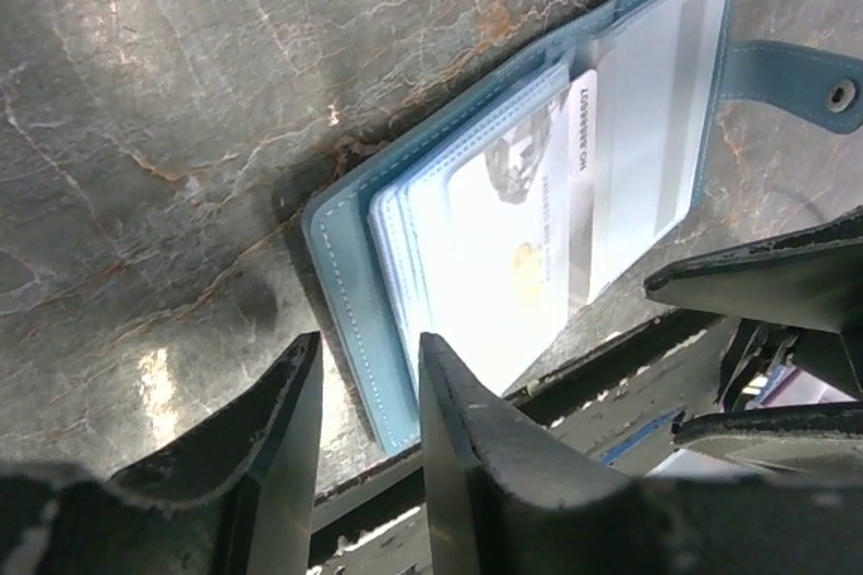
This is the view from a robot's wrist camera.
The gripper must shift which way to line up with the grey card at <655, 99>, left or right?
right

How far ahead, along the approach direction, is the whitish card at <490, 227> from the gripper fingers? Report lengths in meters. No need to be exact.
0.03

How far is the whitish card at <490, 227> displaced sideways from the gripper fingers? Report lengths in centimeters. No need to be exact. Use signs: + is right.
3

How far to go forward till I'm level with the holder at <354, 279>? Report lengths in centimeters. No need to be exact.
1

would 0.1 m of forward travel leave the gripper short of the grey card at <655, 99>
no

